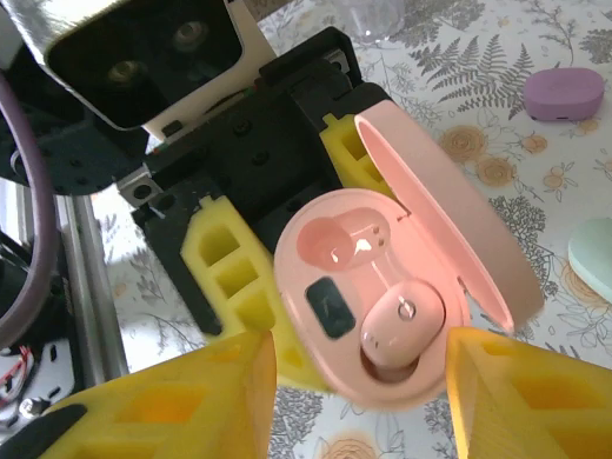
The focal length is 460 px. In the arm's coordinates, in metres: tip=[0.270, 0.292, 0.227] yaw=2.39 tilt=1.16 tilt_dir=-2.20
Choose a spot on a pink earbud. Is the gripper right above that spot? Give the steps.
Pink earbud: pixel (405, 320)
Spot straight below the gripper: (378, 372)
Error right in the picture ≈ 0.008 m
Error up in the picture ≈ 0.009 m
Picture right, in the arm's axes = (cos(yaw), sin(yaw)) = (cos(2.39), sin(2.39)) = (-0.731, 0.683)
Picture up, in the arm's axes = (-sin(yaw), cos(yaw)) = (-0.683, -0.731)
Move = error right × picture right + error up × picture up = 0.008 × (-0.731, 0.683) + 0.009 × (-0.683, -0.731) = (-0.012, -0.001) m
New position = tip + move = (0.270, 0.292) + (-0.012, -0.001) = (0.258, 0.291) m
Distance to move = √((-0.012)² + (-0.001)²) = 0.012 m
Lined up (within 0.02 m)? 0.012 < 0.02, so yes
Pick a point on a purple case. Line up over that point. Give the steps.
Purple case: pixel (567, 93)
Spot straight below the gripper: (378, 372)
Error right in the picture ≈ 0.122 m
Error up in the picture ≈ 0.241 m
Picture right, in the arm's axes = (cos(yaw), sin(yaw)) = (cos(2.39), sin(2.39)) = (-0.731, 0.683)
Picture up, in the arm's axes = (-sin(yaw), cos(yaw)) = (-0.683, -0.731)
Move = error right × picture right + error up × picture up = 0.122 × (-0.731, 0.683) + 0.241 × (-0.683, -0.731) = (-0.254, -0.093) m
New position = tip + move = (0.270, 0.292) + (-0.254, -0.093) = (0.016, 0.199) m
Distance to move = √((-0.254)² + (-0.093)²) = 0.270 m
Lined up to begin with (within 0.02 m)? 0.270 ≥ 0.02, so no
